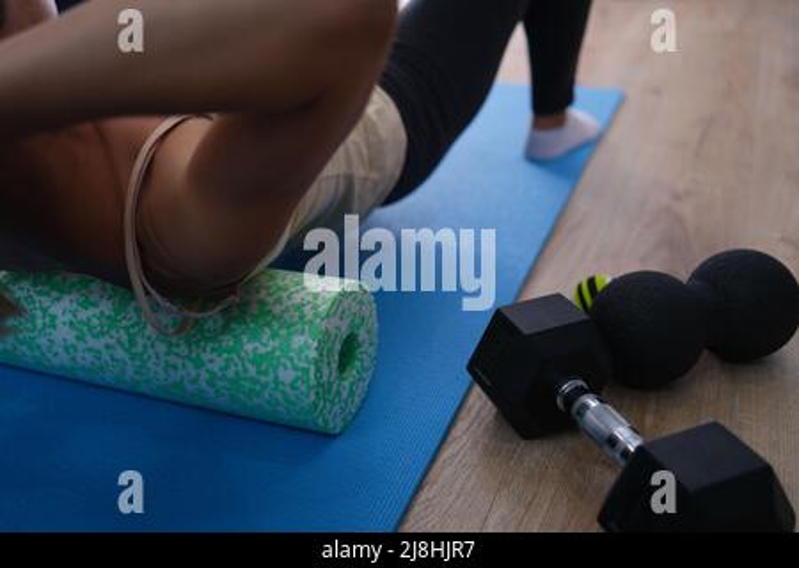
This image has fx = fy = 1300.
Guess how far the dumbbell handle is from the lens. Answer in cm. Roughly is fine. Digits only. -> 139
